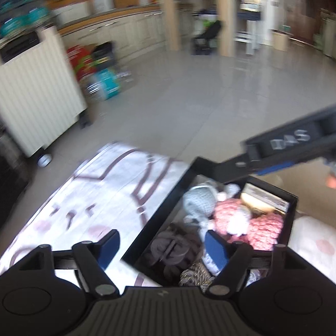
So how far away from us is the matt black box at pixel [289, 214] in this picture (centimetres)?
Somewhere near 23.5 centimetres.
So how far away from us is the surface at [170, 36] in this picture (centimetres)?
Somewhere near 157.0 centimetres.
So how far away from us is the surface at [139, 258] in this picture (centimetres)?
Somewhere near 23.8 centimetres.
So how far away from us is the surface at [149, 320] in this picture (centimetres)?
Somewhere near 4.2 centimetres.
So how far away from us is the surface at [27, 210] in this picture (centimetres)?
Somewhere near 57.4 centimetres.
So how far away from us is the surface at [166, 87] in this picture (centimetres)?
Somewhere near 105.0 centimetres.
